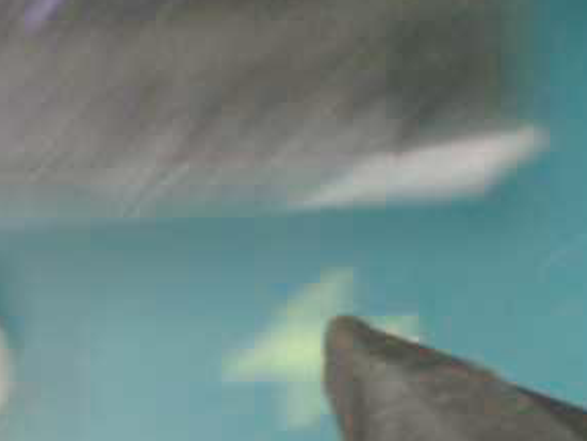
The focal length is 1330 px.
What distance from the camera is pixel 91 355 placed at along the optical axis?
22.9cm

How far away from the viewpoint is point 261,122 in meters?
0.199

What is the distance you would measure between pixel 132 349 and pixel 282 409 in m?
0.029

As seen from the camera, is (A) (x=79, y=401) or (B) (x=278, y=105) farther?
(A) (x=79, y=401)

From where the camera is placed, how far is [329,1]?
0.198 m

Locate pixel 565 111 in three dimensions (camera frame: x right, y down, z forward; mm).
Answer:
(45, -18, 232)

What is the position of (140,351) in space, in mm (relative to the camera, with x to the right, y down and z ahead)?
(-26, 23, 230)

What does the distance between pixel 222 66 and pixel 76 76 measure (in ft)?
0.070

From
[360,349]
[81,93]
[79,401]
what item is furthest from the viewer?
[79,401]

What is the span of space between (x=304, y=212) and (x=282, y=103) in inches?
1.34

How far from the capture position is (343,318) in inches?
5.87

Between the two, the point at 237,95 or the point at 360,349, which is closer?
the point at 360,349

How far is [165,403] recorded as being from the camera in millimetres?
232

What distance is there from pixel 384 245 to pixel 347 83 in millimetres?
41

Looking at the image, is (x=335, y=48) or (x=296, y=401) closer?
(x=335, y=48)

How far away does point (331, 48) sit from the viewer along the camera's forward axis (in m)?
0.199

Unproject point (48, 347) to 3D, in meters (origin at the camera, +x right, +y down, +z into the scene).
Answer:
(-0.042, 0.022, 0.227)

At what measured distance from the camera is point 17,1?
0.191 meters

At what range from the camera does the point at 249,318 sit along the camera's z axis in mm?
231

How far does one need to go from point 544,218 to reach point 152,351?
71mm

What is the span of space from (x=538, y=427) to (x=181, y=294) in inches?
4.91

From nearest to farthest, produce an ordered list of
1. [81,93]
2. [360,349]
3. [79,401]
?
[360,349]
[81,93]
[79,401]

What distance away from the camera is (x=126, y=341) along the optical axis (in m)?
0.229
